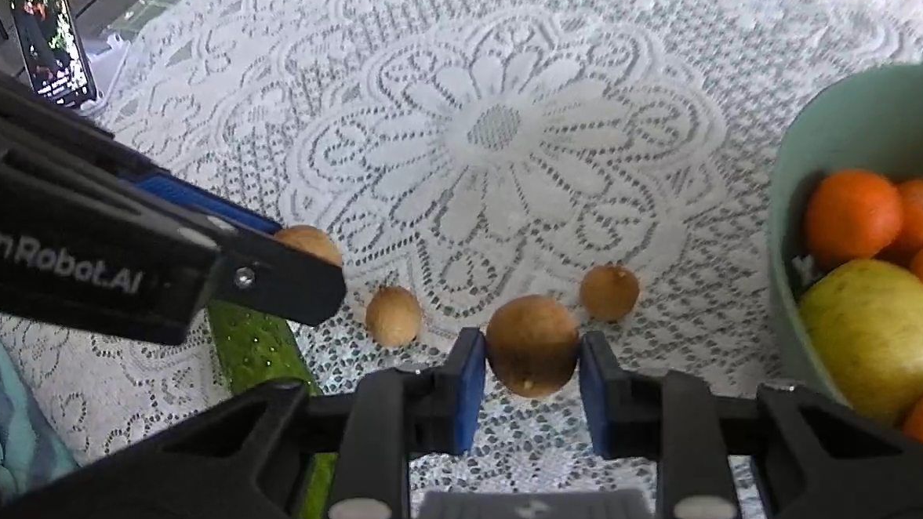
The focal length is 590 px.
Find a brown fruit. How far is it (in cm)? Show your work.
Pixel: (532, 333)
Edges: (532, 295), (532, 397)
Span in the image = 397 - 295 = 102 px
Real span ≈ 2.6 cm
Distance from the camera = focal length · real span / span in the image = 590 · 2.6 / 102 = 15.0 cm
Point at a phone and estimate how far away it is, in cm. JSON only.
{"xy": [56, 60], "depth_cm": 38.9}
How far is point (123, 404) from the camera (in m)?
0.26
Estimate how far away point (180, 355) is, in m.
0.27
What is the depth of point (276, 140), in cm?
36.8
